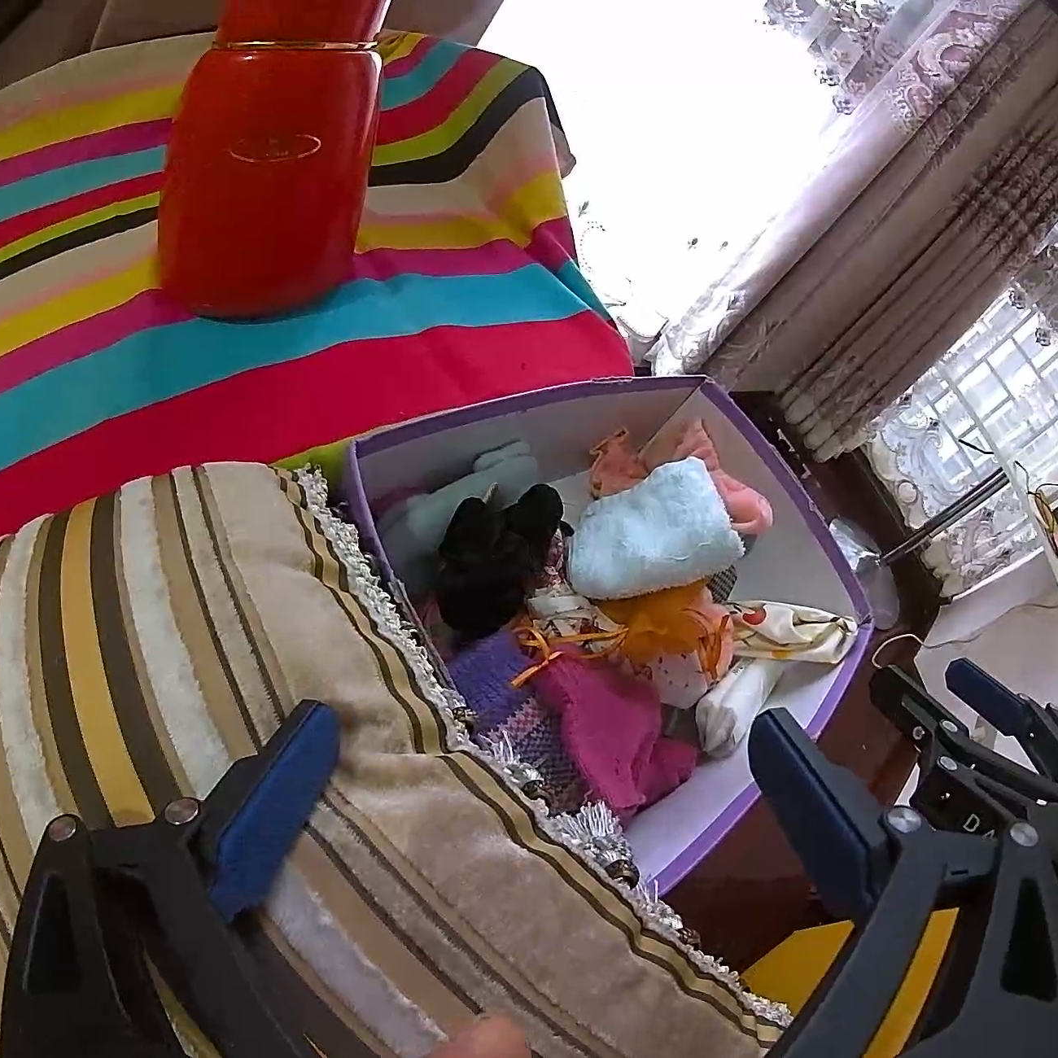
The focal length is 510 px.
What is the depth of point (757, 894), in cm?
80.5
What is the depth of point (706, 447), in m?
0.364
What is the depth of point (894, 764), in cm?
111.5
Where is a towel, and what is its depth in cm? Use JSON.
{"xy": [657, 534], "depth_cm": 28.5}
